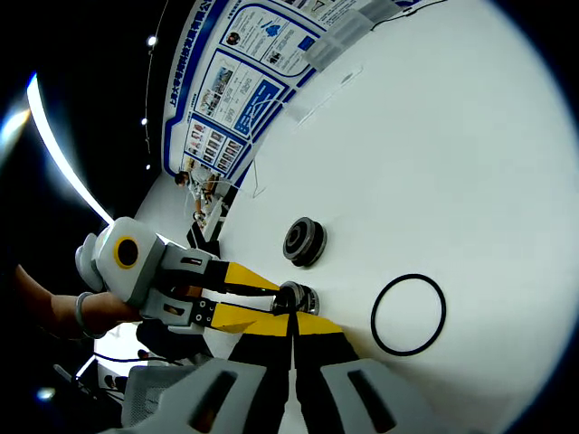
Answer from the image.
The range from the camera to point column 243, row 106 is 2.13m.
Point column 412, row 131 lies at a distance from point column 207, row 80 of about 2.72m.
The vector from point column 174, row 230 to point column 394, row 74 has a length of 4.47m.
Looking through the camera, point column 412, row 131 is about 0.12m away.
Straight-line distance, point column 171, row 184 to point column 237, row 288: 4.75m.
